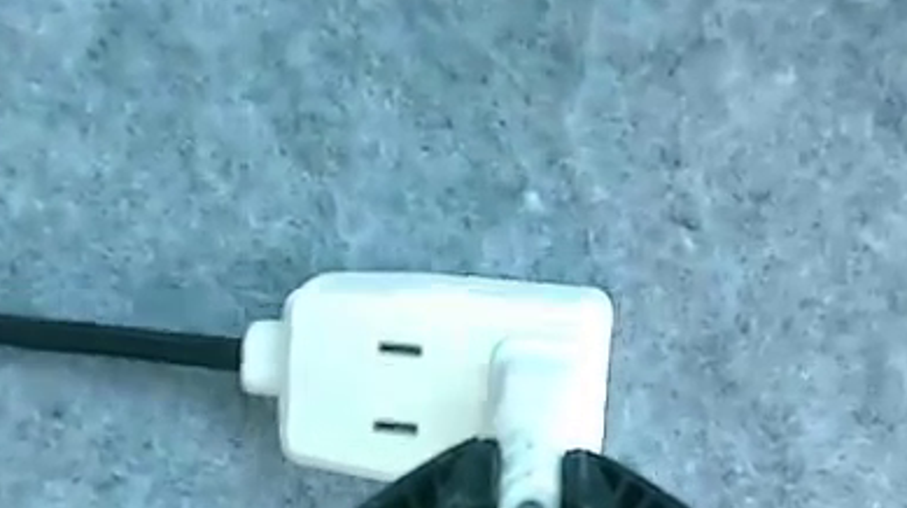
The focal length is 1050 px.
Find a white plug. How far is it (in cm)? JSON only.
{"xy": [381, 364], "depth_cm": 15.5}
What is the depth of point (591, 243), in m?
0.17
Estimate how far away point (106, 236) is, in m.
0.17
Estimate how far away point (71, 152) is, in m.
0.17
